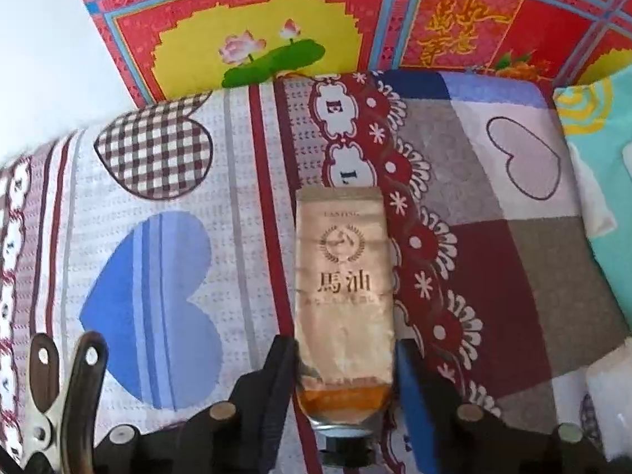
- How much jaw opening does the worn gold cream tube located at (342, 280) require (cm)? Leave out the unit.
= 3.7
- Roughly how far is the patchwork heart cloth located at (155, 190) from the worn gold cream tube located at (342, 280) in the actual scene (cm)? Leave out the unit.
= 10.0
